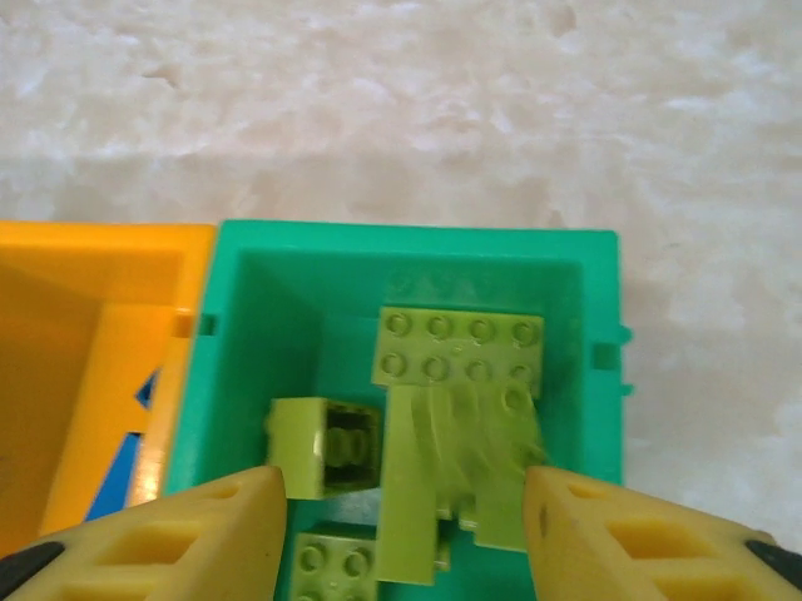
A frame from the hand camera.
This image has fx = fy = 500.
**If the gripper moves 30 cm in the direction it points, is it still short of the orange-yellow container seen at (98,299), or not? True or false?**
false

**Tell me the along-axis distance from the gripper's tips to the green open-topped plastic bin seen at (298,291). Round it.**
10 cm

**I need to center on the orange-yellow container. Shift left or right?**
left

